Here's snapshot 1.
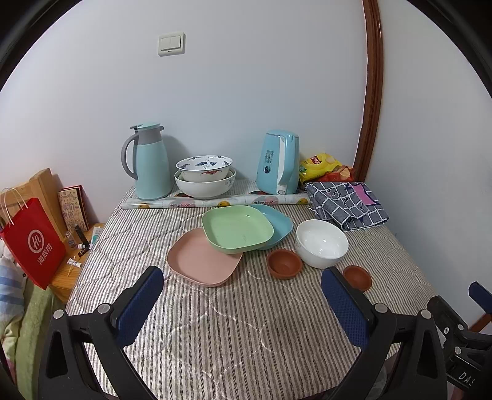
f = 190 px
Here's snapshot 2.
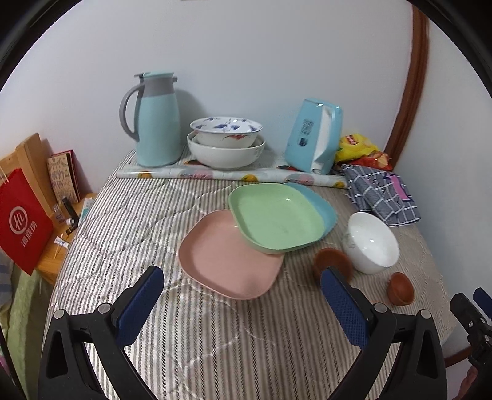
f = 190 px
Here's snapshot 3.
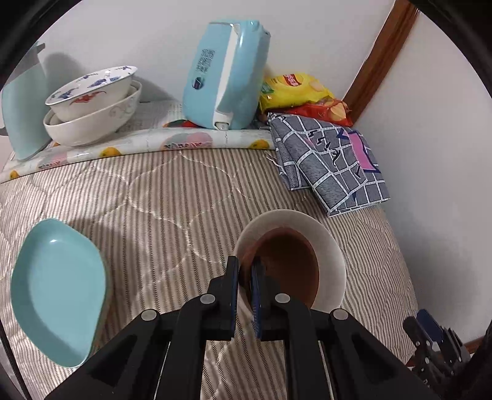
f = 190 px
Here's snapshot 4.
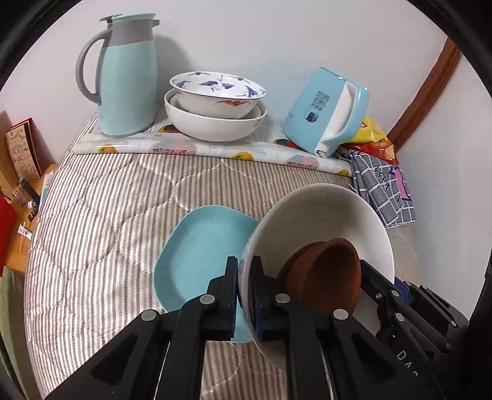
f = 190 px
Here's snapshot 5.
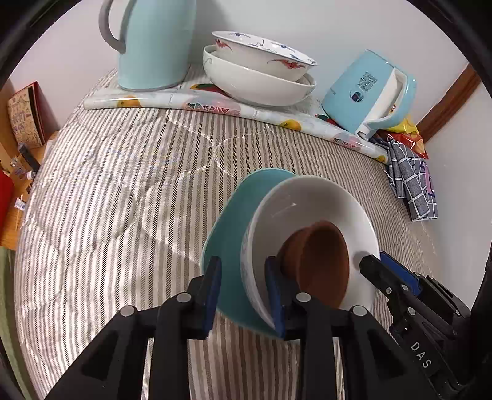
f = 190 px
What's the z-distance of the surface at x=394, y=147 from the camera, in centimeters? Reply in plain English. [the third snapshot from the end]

I'd say 38.7 centimetres.

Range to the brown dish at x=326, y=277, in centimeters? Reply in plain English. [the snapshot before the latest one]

The camera is 11.8 centimetres from the brown dish at x=326, y=277.

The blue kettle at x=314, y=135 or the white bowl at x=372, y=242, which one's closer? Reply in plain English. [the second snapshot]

The white bowl.

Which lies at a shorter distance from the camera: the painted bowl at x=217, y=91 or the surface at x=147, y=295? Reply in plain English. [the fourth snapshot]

The surface at x=147, y=295 is closer.

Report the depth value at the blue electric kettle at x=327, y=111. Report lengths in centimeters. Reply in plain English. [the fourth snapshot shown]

31.6 centimetres from the camera.

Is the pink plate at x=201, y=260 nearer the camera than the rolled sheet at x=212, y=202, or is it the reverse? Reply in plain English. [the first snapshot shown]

That would be the pink plate.

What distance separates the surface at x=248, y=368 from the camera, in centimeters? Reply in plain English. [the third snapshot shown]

14.9 centimetres, roughly.

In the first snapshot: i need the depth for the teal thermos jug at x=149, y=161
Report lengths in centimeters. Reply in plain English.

The teal thermos jug at x=149, y=161 sits about 50.4 centimetres away.

